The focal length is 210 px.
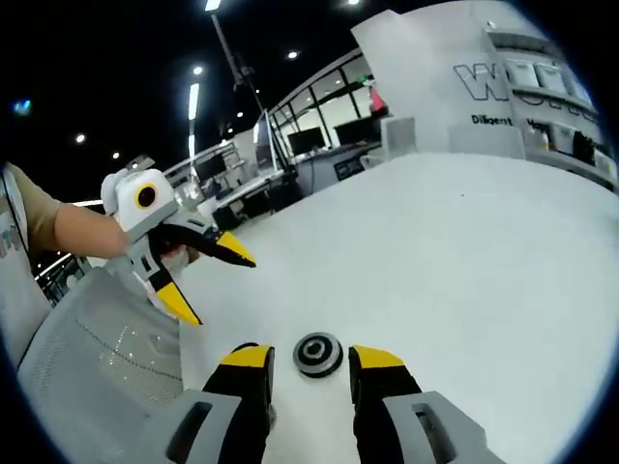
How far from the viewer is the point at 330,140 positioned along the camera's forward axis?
138.43 inches

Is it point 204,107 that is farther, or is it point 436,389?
point 204,107

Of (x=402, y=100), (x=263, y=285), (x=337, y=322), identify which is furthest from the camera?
(x=402, y=100)

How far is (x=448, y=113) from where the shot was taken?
138.0 cm

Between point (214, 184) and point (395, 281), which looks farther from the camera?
point (214, 184)

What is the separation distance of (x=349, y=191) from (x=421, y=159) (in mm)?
454

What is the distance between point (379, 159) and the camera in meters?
1.491

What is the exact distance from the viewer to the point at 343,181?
75.8cm

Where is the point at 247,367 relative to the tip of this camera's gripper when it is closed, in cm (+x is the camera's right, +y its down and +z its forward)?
(-3.5, -0.3, -4.3)

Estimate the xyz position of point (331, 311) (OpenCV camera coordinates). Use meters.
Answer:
(0.022, 0.074, 0.222)

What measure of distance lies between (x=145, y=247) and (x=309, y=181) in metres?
2.081

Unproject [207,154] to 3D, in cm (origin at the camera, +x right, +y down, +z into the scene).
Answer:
(-236.9, -208.0, 387.0)

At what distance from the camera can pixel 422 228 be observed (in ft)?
0.997

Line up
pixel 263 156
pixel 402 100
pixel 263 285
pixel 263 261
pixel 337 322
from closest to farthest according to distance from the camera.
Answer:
pixel 337 322 < pixel 263 285 < pixel 263 261 < pixel 263 156 < pixel 402 100

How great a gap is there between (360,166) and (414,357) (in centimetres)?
210.3

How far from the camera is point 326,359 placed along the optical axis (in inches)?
5.92

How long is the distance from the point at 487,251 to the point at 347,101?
11.611 feet

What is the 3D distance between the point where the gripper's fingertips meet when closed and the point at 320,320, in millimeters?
92

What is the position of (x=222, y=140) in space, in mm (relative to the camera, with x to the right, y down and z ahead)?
(-2114, -2501, 4068)

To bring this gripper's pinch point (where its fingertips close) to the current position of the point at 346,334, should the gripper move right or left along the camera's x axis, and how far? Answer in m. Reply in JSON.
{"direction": "right", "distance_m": 0.030}

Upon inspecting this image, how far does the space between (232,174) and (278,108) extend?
1.872 meters

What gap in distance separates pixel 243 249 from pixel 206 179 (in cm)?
336.5

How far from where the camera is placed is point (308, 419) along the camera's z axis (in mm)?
120

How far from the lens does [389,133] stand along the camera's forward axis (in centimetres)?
133.1

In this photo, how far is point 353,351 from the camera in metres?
0.099

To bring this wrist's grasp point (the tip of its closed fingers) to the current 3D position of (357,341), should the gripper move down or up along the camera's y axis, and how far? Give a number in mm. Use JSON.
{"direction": "down", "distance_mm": 29}

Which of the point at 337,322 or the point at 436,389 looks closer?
the point at 436,389
